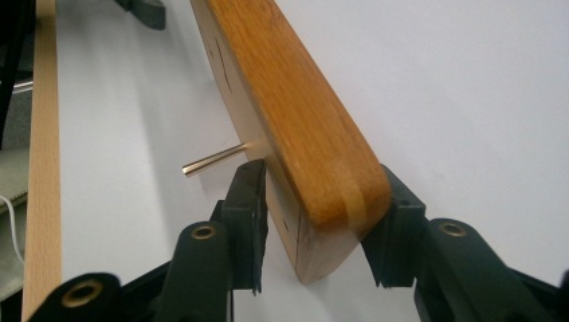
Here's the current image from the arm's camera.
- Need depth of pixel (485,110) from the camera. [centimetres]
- About 22.6 cm.
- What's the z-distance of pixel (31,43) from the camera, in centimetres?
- 26.1 cm or so.
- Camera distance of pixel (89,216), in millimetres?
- About 183 mm.
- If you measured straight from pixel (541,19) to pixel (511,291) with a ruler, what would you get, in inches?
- My estimate is 13.5 in.
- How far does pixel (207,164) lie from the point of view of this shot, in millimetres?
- 199 mm.
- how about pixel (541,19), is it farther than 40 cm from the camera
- nope
